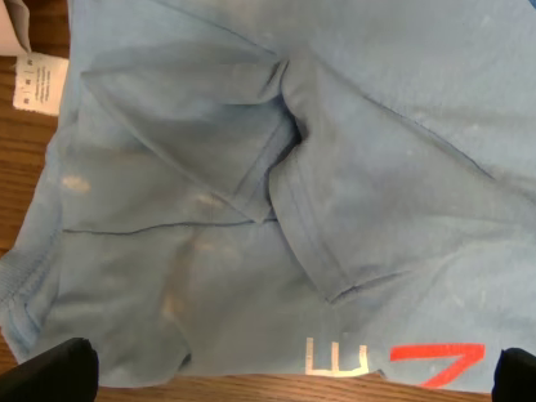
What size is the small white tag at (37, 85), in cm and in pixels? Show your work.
Physical span ≈ 2.6 cm
Endpoints: (33, 110), (44, 54)
Span in pixels = √((44 - 33)² + (110 - 54)²) = 57 px
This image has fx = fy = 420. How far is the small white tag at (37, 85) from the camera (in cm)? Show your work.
Distance = focal length × physical span / span in pixels = 420 × 2.6 / 57 = 19.2 cm
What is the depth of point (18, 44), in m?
0.14
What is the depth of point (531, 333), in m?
0.23
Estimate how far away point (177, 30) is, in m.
0.19
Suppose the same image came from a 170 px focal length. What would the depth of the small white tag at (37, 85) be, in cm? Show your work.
Distance = focal length × physical span / span in pixels = 170 × 2.6 / 57 = 7.8 cm
